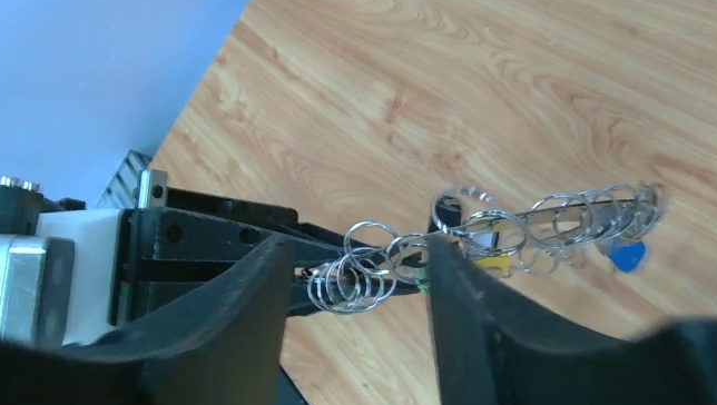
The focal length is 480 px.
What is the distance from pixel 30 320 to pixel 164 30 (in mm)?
610

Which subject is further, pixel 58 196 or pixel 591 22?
pixel 58 196

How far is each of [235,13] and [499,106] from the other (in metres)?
0.469

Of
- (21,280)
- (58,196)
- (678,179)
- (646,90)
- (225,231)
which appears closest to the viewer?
(21,280)

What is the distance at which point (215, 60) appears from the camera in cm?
68.1

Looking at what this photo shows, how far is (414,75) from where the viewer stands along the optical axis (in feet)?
1.594

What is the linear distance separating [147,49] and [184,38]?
55 millimetres

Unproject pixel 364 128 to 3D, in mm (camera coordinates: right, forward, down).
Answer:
(7, 508, -79)

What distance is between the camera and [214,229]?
0.677 ft

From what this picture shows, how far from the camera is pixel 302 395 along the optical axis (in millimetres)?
487

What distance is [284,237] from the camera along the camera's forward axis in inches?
8.60

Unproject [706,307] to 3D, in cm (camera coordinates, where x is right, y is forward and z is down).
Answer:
(23.3, 31.9, 7.0)

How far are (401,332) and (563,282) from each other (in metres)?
0.149

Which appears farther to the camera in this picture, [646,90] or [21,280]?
[646,90]

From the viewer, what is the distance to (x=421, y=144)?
0.465 metres

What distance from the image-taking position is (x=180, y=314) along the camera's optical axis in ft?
0.280

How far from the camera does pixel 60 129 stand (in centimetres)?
66.1

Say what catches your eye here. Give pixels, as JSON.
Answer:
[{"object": "keyring", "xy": [517, 228]}, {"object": "blue key", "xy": [627, 253]}, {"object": "yellow key", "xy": [493, 262]}]
